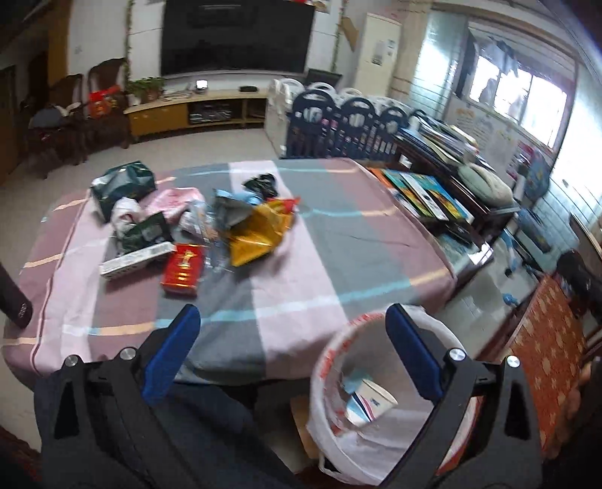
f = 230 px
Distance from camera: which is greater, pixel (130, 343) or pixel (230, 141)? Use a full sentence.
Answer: Given pixel (130, 343) and pixel (230, 141), the farther one from the lens is pixel (230, 141).
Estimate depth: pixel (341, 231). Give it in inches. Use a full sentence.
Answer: Looking through the camera, pixel (341, 231) is about 18.5 inches away.
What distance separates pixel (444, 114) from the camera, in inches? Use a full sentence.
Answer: From the viewpoint of this photo, pixel (444, 114) is 78.4 inches away.
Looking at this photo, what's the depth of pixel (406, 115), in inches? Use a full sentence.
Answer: The depth of pixel (406, 115) is 65.0 inches.
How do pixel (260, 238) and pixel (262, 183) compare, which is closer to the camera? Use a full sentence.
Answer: Looking at pixel (260, 238) and pixel (262, 183), the camera sits closer to pixel (260, 238).
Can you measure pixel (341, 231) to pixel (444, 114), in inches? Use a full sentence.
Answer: Going straight from pixel (341, 231) to pixel (444, 114) covers 107.5 inches.
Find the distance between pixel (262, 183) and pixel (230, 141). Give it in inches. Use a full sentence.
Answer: Between pixel (262, 183) and pixel (230, 141), the distance is 68.9 inches.
